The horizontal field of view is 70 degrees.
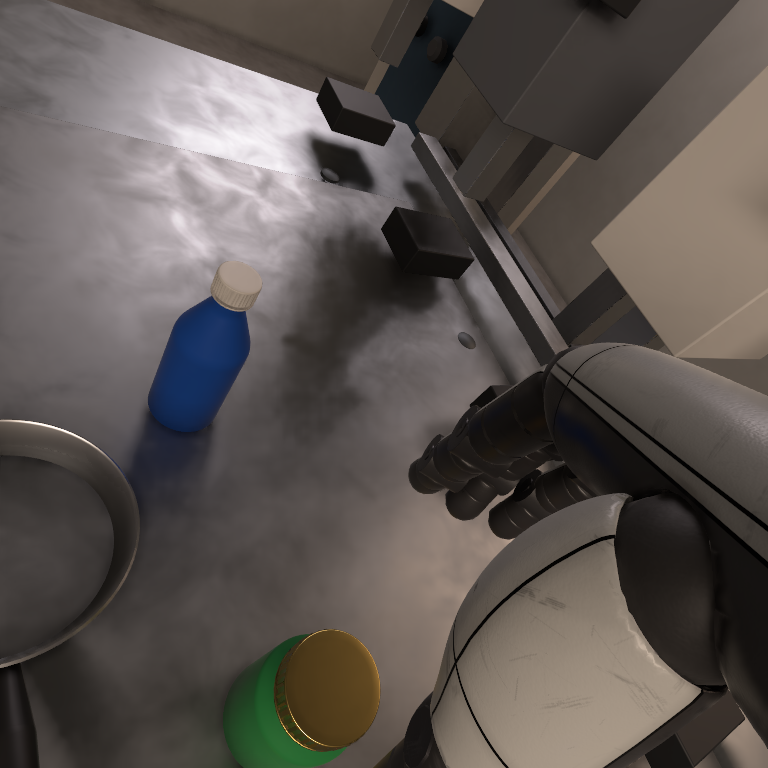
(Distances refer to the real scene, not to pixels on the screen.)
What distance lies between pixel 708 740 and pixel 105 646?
46.7 centimetres

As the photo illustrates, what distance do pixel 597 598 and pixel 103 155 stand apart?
65.6cm

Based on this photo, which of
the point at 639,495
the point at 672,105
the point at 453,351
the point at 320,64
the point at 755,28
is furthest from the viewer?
the point at 320,64

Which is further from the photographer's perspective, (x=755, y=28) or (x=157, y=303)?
(x=755, y=28)

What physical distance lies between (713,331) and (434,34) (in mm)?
1293

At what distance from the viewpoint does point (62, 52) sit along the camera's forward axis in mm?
666

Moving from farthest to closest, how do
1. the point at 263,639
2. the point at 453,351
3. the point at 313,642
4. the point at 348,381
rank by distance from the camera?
the point at 453,351
the point at 348,381
the point at 263,639
the point at 313,642

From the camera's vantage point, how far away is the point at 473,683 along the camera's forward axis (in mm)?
106

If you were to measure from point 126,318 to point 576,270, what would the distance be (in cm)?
280.6

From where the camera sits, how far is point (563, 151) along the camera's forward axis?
103.5cm

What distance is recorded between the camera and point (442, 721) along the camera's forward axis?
4.52 inches

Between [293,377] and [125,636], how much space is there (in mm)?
263

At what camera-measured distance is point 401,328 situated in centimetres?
66.9

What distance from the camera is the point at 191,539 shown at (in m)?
0.40

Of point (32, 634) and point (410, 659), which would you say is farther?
point (410, 659)

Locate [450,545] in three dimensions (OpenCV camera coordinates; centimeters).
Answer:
(6.2, 15.0, 51.3)

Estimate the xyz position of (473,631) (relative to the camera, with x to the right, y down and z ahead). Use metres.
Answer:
(0.018, 0.049, 0.108)

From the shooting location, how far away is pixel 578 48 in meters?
0.49

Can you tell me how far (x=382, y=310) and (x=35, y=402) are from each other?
0.38 m

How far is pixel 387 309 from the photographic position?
2.222ft

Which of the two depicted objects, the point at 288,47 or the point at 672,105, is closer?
the point at 672,105

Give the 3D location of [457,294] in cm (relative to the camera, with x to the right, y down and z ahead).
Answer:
(10.4, -12.6, 78.1)

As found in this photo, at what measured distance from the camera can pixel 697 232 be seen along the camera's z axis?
1.280ft
